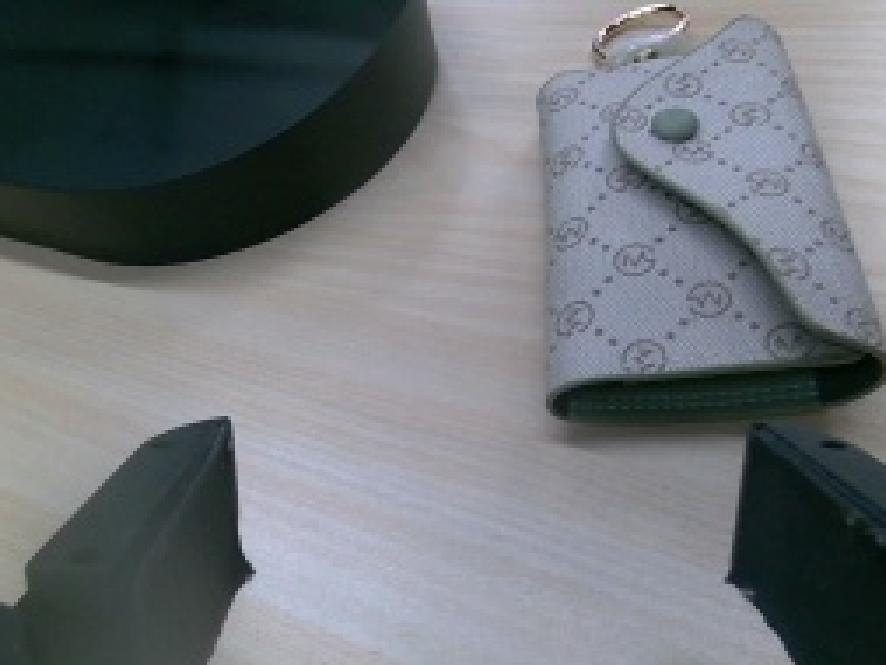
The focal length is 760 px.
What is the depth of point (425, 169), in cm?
22.4
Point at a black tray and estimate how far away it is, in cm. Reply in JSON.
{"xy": [113, 131], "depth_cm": 26.7}
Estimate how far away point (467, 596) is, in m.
0.153
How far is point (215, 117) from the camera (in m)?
0.257
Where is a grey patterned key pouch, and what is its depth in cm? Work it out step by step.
Location: (712, 306)
Edge pixels: (551, 284), (835, 196)
Apparent span = sqrt((835 - 551)**2 + (284 - 196)**2) = 297 px
Physical span ~ 6.1 cm
Distance from the camera = focal length * physical span / apparent span = 760 * 6.1 / 297 = 15.6 cm
